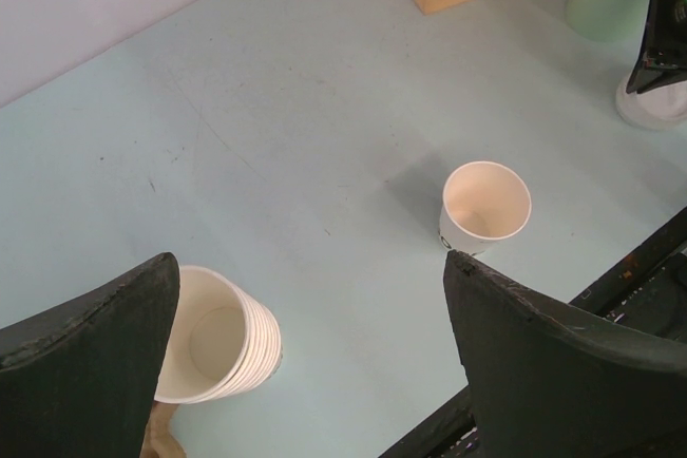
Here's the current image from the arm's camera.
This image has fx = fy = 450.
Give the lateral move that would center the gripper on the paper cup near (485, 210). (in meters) 0.21 m to the right
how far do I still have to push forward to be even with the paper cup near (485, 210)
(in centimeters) Around 26 cm
